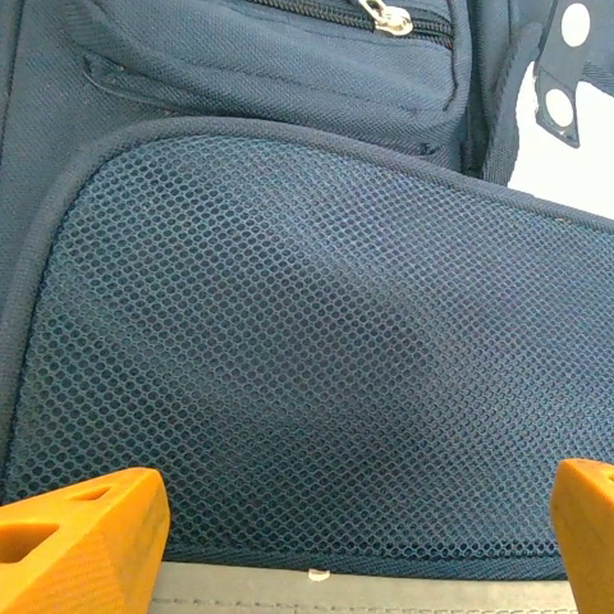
<question>Quick one: gripper-relative move to the closed zipped pocket at (265, 50), all three components? Tell me briefly.</question>
<answer>1 inch left, 3 inches up and 4 inches forward to reach the closed zipped pocket at (265, 50).</answer>
